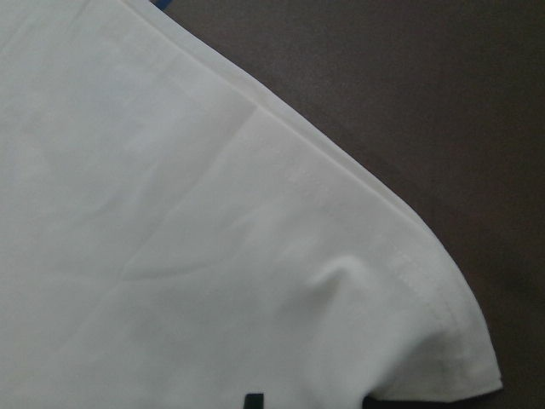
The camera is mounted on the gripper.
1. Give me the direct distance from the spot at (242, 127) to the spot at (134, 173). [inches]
2.6 inches.
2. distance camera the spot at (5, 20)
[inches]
12.0 inches.
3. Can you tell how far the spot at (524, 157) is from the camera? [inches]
6.3 inches.
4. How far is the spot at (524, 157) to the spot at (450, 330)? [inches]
3.0 inches.
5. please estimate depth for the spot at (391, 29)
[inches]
7.7 inches.
